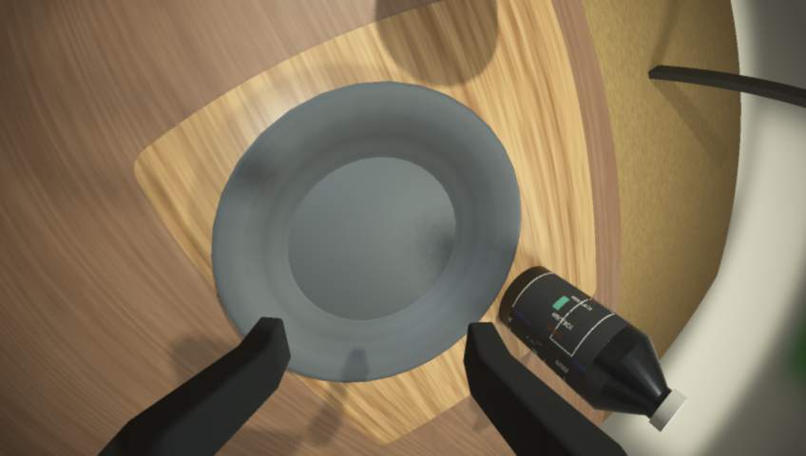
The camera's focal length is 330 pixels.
<question>How much reach is still needed along the approach axis to get level with the bottle at (x=588, y=347)?</question>
<answer>6.2 cm</answer>
<question>Relative to the fingertips, is pixel (x=263, y=223) or pixel (x=577, y=296) nearer?</question>
<answer>pixel (x=263, y=223)</answer>
<question>Compare pixel (x=359, y=430) and the plate at (x=368, y=229): which is nearer the fingertips?</question>
<answer>the plate at (x=368, y=229)</answer>
<question>If I want the jaws centered on the bottle at (x=588, y=347) vertically in the wrist view, how far up or down do I go?</question>
<answer>6.7 cm down</answer>
<question>From the jaws, how far left or right is the bottle at (x=588, y=347)?</question>
<answer>14.2 cm to the right</answer>
